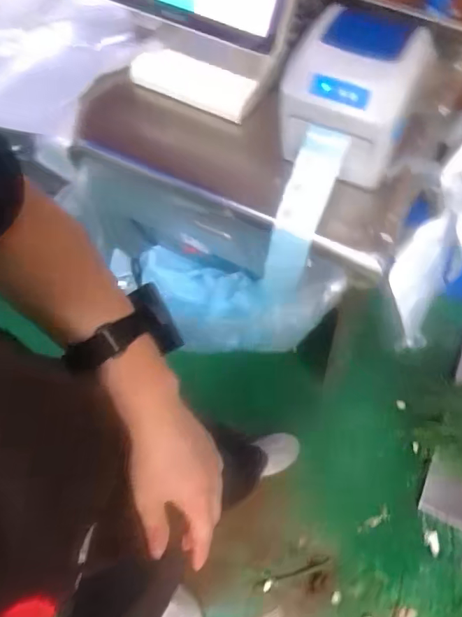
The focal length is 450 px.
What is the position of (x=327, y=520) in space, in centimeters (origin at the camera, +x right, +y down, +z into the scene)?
(25.6, 49.7, 117.1)

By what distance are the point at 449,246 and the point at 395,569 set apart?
2.687ft

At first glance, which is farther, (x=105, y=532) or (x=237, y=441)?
(x=237, y=441)

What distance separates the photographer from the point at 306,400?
1220 millimetres

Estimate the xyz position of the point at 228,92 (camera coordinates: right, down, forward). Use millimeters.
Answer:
(3, -380, 756)

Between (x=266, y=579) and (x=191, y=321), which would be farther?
(x=266, y=579)

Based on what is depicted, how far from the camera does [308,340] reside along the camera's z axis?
3.980ft

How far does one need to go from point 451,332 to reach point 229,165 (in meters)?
0.882

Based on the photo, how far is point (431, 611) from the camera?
3.503 ft

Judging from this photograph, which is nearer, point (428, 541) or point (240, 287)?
point (240, 287)

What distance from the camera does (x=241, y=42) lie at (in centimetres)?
61.8

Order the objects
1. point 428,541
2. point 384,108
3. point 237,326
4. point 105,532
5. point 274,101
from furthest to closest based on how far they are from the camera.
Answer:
point 428,541, point 237,326, point 274,101, point 384,108, point 105,532

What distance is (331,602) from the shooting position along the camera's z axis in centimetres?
111.5

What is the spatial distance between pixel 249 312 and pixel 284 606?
2.320ft

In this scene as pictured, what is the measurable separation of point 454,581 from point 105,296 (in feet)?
3.621

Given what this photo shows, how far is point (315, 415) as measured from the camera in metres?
1.218

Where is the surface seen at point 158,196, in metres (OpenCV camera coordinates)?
(-0.111, -0.201, 0.796)

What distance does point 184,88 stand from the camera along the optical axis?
783 millimetres

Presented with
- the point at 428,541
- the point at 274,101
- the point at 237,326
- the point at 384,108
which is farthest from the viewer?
the point at 428,541

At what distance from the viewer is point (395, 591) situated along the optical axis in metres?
1.095

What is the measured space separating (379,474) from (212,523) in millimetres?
843

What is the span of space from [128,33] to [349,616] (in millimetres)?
1308

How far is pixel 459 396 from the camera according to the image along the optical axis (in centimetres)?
106.1
